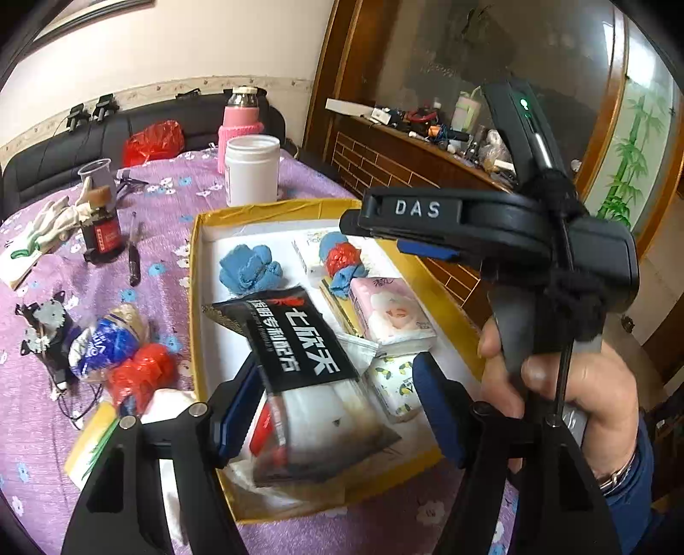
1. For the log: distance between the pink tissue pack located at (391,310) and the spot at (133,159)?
123.5 centimetres
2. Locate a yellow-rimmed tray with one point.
(195,273)
